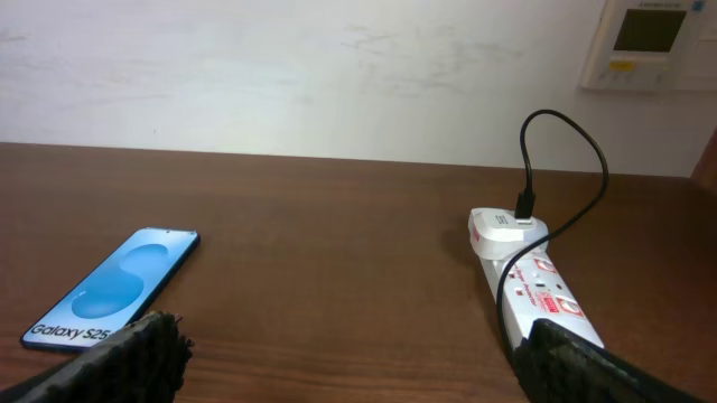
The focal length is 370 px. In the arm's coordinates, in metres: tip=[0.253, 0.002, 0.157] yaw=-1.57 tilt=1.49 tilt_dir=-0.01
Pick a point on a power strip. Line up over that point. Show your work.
Power strip: at (539, 297)
Where the gripper would land: below the picture
Gap right in the picture ≈ 0.163 m
Gap up in the picture ≈ 0.168 m
Picture right, in the arm's axes = (cos(yaw), sin(yaw)) = (cos(-1.57), sin(-1.57)) = (0.001, -1.000)
Picture up, in the arm's axes = (-sin(yaw), cos(yaw)) = (1.000, 0.001)
Move = gap right × picture right + gap up × picture up = 0.163 × (0.001, -1.000) + 0.168 × (1.000, 0.001) = (0.168, -0.163) m
New position = tip + move = (0.253, 0.002) + (0.168, -0.163) = (0.421, -0.161) m
Distance to move = √(0.168² + (-0.163)²) = 0.234 m
Already lined up (within 0.02 m)? 0.234 ≥ 0.02, so no
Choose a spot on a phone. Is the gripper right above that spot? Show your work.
Phone: at (108, 301)
Where the gripper would land: below the picture
Gap right in the picture ≈ -0.211 m
Gap up in the picture ≈ 0.164 m
Picture right, in the arm's axes = (cos(yaw), sin(yaw)) = (cos(-1.57), sin(-1.57)) = (0.001, -1.000)
Picture up, in the arm's axes = (-sin(yaw), cos(yaw)) = (1.000, 0.001)
Move = gap right × picture right + gap up × picture up = -0.211 × (0.001, -1.000) + 0.164 × (1.000, 0.001) = (0.164, 0.211) m
New position = tip + move = (0.253, 0.002) + (0.164, 0.211) = (0.417, 0.213) m
Distance to move = √(0.164² + 0.211²) = 0.267 m
Lined up (within 0.02 m)? 0.267 ≥ 0.02, so no
